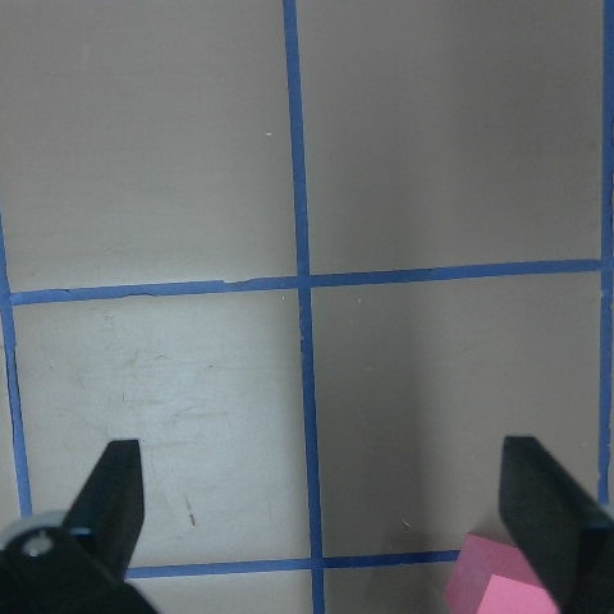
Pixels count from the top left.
in-plane offset from the gripper axis to the pink cube @ (493, 581): right: 14 cm and down: 22 cm
the pink cube @ (493, 581) distance along gripper axis: 24 cm
